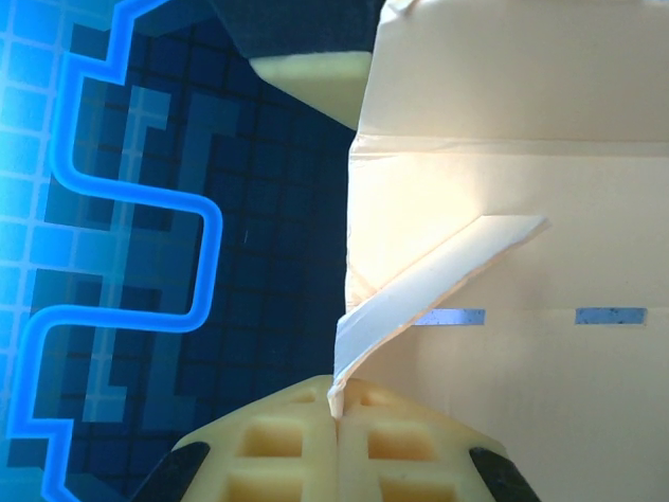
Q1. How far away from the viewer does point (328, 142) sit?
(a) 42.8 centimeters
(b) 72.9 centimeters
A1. a

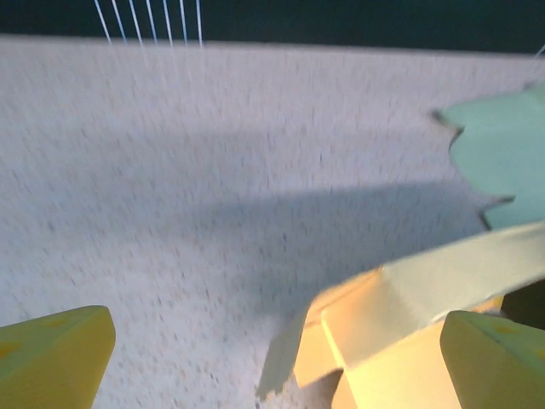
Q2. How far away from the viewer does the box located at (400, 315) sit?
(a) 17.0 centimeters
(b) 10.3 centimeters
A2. a

